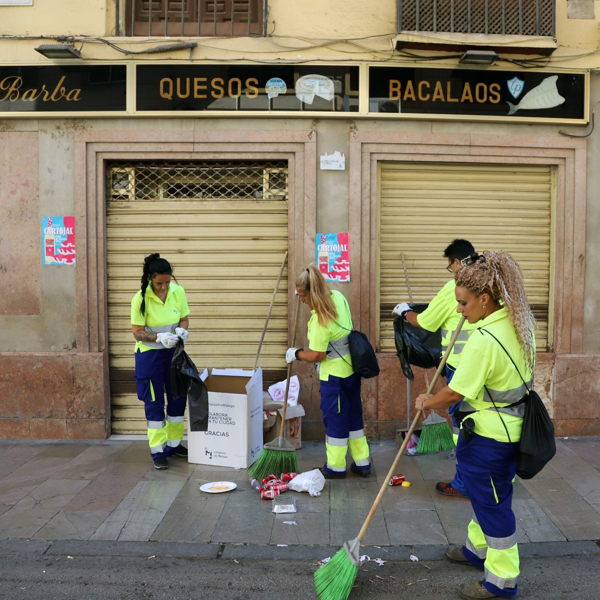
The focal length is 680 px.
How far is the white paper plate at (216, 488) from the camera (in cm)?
565.2
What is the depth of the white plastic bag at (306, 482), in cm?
552.3
